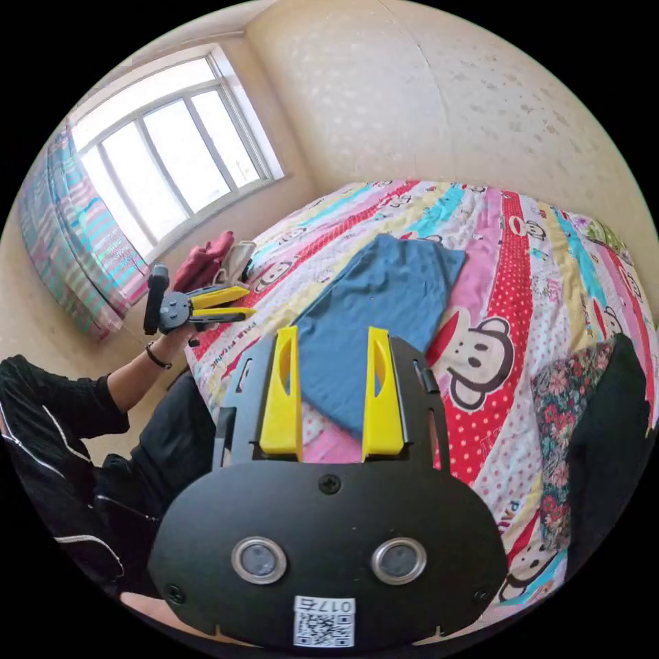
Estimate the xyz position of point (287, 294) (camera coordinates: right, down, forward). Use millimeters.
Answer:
(-123, -126, 562)

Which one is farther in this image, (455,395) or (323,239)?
(323,239)

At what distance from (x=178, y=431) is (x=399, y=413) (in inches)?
24.45

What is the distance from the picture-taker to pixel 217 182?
47.29 inches

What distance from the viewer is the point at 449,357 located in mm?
302

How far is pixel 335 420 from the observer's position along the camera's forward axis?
0.269 meters

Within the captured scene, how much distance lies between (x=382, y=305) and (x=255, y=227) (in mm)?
1529

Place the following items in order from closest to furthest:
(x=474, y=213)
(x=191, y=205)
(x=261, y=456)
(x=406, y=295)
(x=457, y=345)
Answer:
(x=261, y=456)
(x=457, y=345)
(x=406, y=295)
(x=474, y=213)
(x=191, y=205)

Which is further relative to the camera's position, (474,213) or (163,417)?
(474,213)

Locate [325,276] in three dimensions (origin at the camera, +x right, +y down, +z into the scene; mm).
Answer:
(-11, -177, 559)

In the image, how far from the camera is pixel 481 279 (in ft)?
1.227

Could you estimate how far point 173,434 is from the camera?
1.305 feet

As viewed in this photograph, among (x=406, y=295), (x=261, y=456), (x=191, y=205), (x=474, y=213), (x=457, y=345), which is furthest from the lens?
(x=191, y=205)

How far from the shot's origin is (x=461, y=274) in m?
0.408

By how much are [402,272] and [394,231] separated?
0.296 metres

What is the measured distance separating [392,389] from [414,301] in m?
0.369

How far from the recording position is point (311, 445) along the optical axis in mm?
277

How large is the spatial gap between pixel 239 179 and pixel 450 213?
5.939ft

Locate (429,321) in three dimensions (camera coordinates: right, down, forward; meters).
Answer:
(0.199, -0.028, 0.349)

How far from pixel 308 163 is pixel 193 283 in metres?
1.774

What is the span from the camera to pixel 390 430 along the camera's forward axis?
0.207 feet

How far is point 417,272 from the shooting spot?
0.427 m

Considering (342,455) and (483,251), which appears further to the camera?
(483,251)
